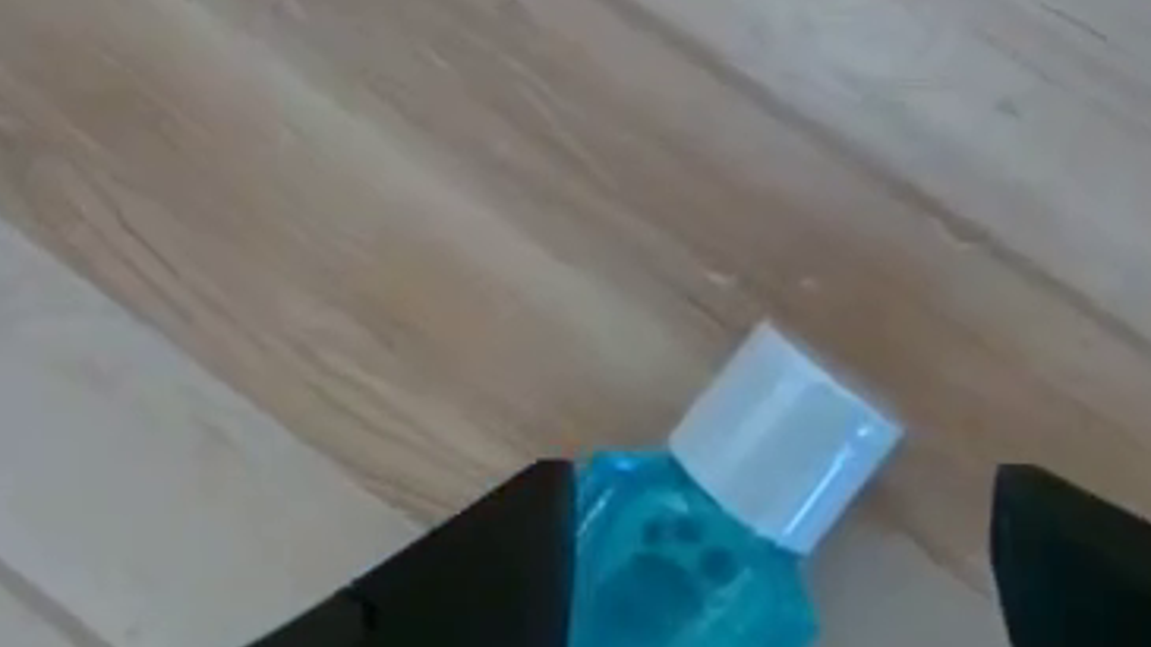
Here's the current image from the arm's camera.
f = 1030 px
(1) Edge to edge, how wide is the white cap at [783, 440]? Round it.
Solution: About 0.02 m
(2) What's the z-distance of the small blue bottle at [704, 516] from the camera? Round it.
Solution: About 0.12 m
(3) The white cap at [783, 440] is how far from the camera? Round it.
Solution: About 0.12 m
